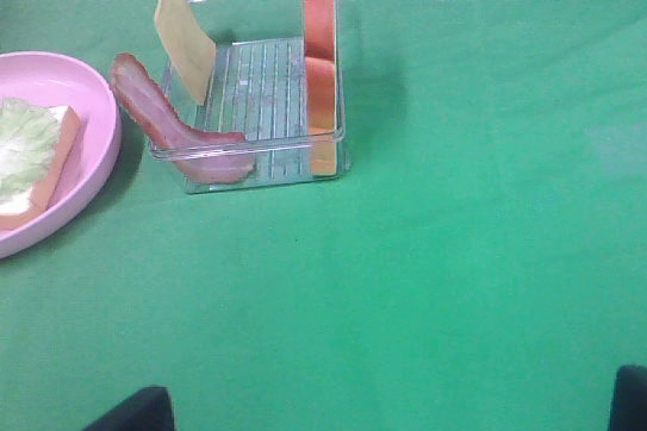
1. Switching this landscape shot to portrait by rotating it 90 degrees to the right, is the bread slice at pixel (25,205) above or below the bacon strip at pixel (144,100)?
Above
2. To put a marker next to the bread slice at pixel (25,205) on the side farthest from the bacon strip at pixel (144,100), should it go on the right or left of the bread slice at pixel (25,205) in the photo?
Left
